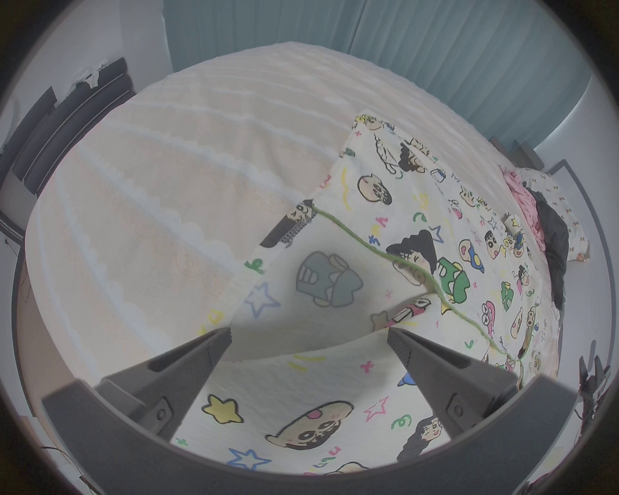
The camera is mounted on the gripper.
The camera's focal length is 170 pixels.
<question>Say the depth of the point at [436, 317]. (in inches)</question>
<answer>About 4.4 in.</answer>
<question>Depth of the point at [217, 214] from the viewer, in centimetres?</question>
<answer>The point at [217, 214] sits about 12.2 cm away.</answer>
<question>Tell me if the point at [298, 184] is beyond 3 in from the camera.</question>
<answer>Yes.</answer>
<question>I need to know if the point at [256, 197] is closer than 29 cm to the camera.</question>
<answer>Yes.</answer>
